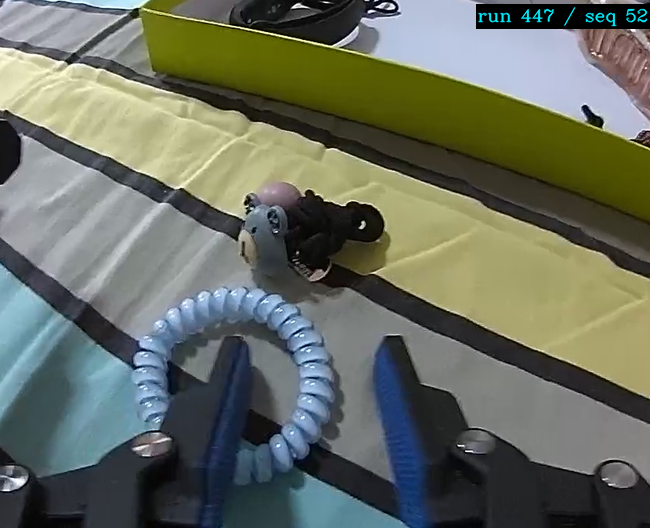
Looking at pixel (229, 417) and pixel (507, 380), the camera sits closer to pixel (229, 417).
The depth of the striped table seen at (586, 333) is 131 millimeters.
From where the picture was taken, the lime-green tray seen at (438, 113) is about 159 millimeters away.
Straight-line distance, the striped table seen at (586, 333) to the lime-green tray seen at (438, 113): 89 millimeters.
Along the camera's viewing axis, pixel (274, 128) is 178 millimeters out.
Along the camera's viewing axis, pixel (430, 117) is 162 millimeters out.
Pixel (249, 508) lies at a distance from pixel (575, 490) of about 74 millimeters.
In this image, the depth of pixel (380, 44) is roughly 210 millimeters.
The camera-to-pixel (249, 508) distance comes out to 106 millimeters.
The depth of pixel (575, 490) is 69 millimeters.
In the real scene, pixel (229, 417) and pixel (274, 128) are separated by 120 millimeters, point to point.
